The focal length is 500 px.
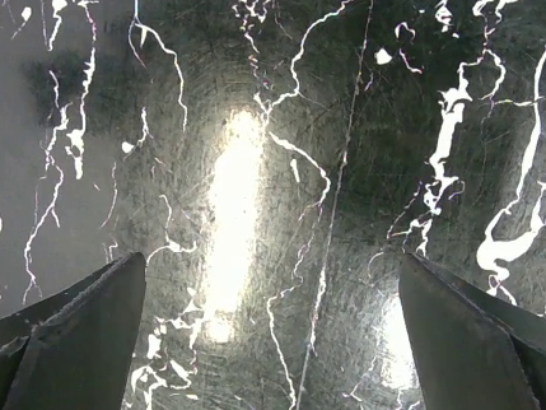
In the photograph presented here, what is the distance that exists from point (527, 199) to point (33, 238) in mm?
260

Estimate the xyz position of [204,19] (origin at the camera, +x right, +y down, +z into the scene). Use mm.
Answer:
(-33, -89, 238)

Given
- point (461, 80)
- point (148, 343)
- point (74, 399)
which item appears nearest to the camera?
point (74, 399)

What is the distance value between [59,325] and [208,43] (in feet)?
0.583

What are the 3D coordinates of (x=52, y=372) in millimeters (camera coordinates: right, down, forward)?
(-39, 30, 89)

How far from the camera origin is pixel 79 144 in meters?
0.268

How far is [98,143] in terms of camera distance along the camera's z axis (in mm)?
265

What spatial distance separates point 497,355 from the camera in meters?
0.085

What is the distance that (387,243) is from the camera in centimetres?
23.4

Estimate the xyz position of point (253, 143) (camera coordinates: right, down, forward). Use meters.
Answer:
(-0.009, -0.030, 0.242)

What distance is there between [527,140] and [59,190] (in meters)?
0.238

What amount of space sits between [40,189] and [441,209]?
0.215 m

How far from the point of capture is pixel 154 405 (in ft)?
0.939

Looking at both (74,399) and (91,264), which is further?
(91,264)

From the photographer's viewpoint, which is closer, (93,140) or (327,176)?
(327,176)

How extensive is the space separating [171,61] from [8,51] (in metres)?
0.098

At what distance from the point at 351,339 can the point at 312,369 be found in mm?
27

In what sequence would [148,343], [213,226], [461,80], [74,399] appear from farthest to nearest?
[148,343] → [213,226] → [461,80] → [74,399]

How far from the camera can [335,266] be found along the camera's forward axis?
0.795 ft

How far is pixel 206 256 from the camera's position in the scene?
10.23 inches

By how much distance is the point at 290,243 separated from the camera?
24.6 centimetres

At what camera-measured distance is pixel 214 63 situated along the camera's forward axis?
0.789ft

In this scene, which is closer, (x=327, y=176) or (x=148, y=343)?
(x=327, y=176)
